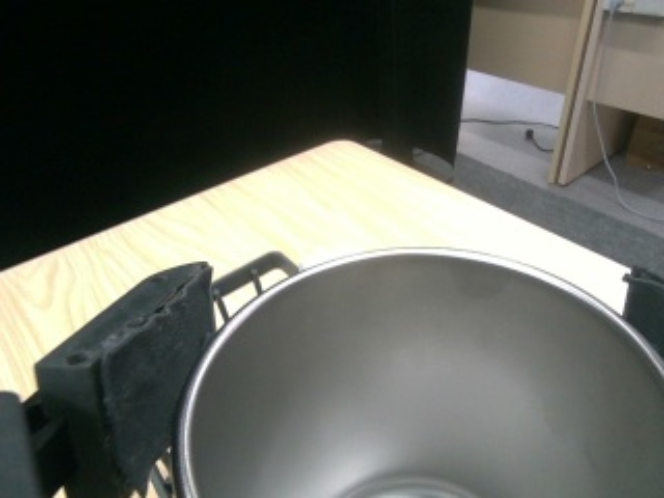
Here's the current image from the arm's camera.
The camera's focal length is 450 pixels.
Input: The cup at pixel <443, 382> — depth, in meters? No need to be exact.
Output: Looks like 0.11 meters.
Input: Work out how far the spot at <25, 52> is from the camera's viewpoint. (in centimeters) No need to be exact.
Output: The camera is 76 centimeters from the spot at <25, 52>.
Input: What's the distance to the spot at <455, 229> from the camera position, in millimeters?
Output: The depth is 399 millimeters.
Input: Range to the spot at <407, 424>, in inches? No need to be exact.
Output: I'd say 4 inches.
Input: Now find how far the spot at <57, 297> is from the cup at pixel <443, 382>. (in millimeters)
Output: The distance is about 372 millimeters.
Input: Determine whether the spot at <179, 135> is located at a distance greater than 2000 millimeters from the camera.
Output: no
